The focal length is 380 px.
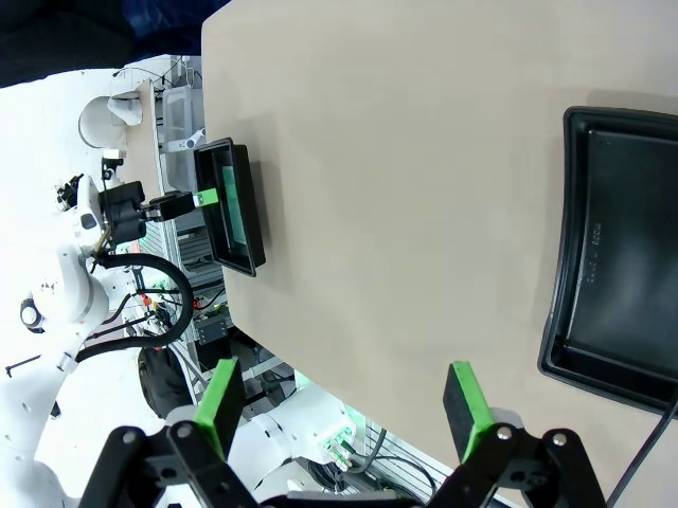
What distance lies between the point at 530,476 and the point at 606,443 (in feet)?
0.838

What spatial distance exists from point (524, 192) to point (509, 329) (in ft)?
0.386

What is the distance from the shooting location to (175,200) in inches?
19.77

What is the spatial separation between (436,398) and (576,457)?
32.4cm

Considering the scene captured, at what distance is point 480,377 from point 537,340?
7.6 centimetres

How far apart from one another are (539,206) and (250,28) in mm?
449

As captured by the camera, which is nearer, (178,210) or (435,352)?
(435,352)

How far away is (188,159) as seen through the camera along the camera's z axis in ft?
5.394

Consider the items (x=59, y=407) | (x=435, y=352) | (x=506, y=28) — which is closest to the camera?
(x=506, y=28)

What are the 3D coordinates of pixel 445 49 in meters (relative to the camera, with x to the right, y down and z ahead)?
(0.088, -0.178, 0.270)

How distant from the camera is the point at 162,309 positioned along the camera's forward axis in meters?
1.710

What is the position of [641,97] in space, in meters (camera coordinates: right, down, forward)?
(0.197, -0.108, 0.171)

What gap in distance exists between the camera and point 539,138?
23.8 centimetres

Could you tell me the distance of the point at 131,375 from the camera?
268.7cm

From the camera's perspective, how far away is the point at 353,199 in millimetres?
399

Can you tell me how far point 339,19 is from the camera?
13.38 inches

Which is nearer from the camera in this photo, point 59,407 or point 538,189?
point 538,189

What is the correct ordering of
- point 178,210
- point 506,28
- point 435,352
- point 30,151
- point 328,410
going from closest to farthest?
point 506,28, point 435,352, point 178,210, point 328,410, point 30,151

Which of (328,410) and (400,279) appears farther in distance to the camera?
(328,410)

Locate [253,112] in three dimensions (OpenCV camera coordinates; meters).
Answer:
(-0.120, -0.215, 0.499)

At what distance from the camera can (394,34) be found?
301mm

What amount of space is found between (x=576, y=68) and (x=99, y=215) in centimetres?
58.0

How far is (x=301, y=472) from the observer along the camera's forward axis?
1.004 metres
